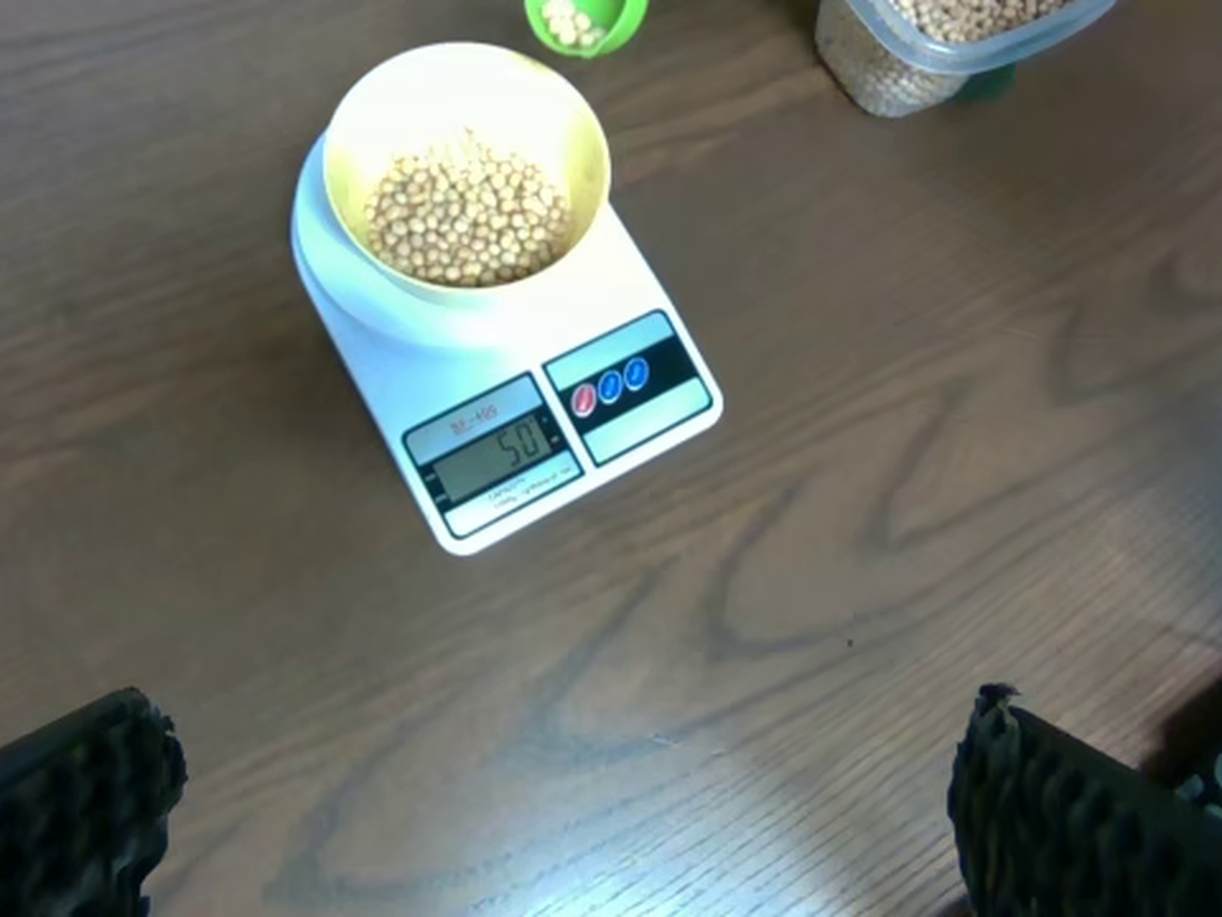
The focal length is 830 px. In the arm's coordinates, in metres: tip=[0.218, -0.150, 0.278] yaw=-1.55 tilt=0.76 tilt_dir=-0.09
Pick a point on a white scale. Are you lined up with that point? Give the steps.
White scale: pixel (525, 411)
Spot straight below the gripper: (504, 725)
Gap right in the picture ≈ 0.005 m
Gap up in the picture ≈ 0.138 m
Picture right, in the arm's axes = (cos(yaw), sin(yaw)) = (cos(-1.55), sin(-1.55)) = (0.021, -1.000)
Picture up, in the arm's axes = (-sin(yaw), cos(yaw)) = (1.000, 0.021)
Move = gap right × picture right + gap up × picture up = 0.005 × (0.021, -1.000) + 0.138 × (1.000, 0.021) = (0.138, -0.002) m
Target = tip + move = (0.218, -0.150) + (0.138, -0.002) = (0.356, -0.152) m
Length of the move = √(0.138² + (-0.002)²) = 0.138 m
Lined up (within 0.02 m)? 0.138 ≥ 0.02, so no
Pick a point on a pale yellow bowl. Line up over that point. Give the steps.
Pale yellow bowl: pixel (451, 87)
Spot straight below the gripper: (504, 725)
Gap right in the picture ≈ -0.033 m
Gap up in the picture ≈ 0.271 m
Picture right, in the arm's axes = (cos(yaw), sin(yaw)) = (cos(-1.55), sin(-1.55)) = (0.021, -1.000)
Picture up, in the arm's axes = (-sin(yaw), cos(yaw)) = (1.000, 0.021)
Move = gap right × picture right + gap up × picture up = -0.033 × (0.021, -1.000) + 0.271 × (1.000, 0.021) = (0.270, 0.039) m
Target = tip + move = (0.218, -0.150) + (0.270, 0.039) = (0.488, -0.111) m
Length of the move = √(0.270² + 0.039²) = 0.273 m
Already lined up (within 0.02 m)? 0.273 ≥ 0.02, so no
